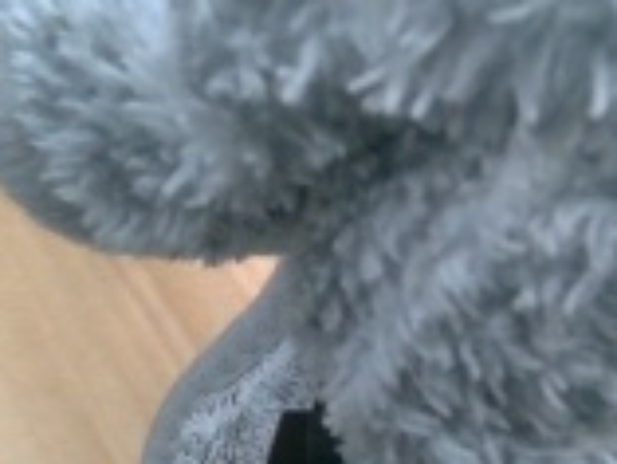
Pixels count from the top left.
> distance camera point (257, 108)
No need to be exact.
Around 3 inches.
> What is the depth value of point (465, 434)? No need to be exact.
3 inches or so.
> What's the 3D distance point (532, 249) to point (222, 9)? No need to be exact.
Looks like 1 inch.
> What's the z-distance of point (308, 155) from the camera? No need to be exact.
I'd say 3 inches.
> Range to point (147, 96)? No need to be exact.
It's roughly 3 inches from the lens.
> For this image, determine the depth of point (222, 9). No need to be exact.
I'd estimate 3 inches.
